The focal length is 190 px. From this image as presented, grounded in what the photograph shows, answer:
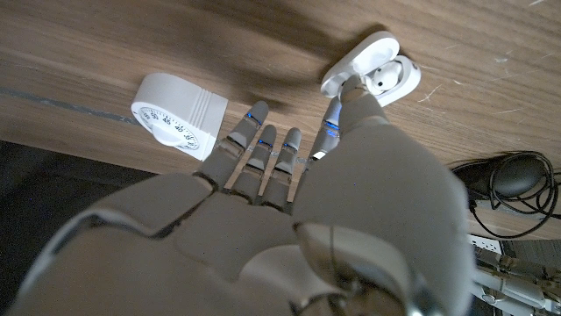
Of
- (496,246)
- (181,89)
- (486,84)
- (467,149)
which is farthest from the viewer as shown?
(496,246)

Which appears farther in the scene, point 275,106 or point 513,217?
point 513,217

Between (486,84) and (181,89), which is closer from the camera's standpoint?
(486,84)

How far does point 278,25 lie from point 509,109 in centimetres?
20.7

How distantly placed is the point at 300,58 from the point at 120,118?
281 mm

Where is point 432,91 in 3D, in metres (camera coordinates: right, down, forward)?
(0.125, -0.057, 0.164)

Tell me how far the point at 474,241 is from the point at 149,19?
0.855 metres

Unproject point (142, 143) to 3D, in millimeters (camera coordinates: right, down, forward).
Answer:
(-256, -36, 352)

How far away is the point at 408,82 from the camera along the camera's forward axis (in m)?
0.129

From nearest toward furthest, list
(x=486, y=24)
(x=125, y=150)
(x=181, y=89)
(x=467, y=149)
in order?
1. (x=486, y=24)
2. (x=181, y=89)
3. (x=467, y=149)
4. (x=125, y=150)

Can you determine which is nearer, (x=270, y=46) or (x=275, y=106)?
(x=270, y=46)

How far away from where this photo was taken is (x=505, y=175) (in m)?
0.222

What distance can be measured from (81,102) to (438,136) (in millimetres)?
443

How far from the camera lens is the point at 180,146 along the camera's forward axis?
231mm

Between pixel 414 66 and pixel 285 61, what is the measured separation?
0.301 feet

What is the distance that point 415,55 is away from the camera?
0.457ft

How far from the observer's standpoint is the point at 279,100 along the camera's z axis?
0.658 ft

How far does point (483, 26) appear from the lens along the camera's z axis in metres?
0.118

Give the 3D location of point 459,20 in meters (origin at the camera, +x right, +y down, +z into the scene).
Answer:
(0.105, -0.080, 0.117)

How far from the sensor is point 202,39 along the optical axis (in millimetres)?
153

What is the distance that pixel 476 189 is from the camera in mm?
245

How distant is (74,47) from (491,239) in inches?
38.45

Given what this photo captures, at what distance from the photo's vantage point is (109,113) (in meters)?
0.273
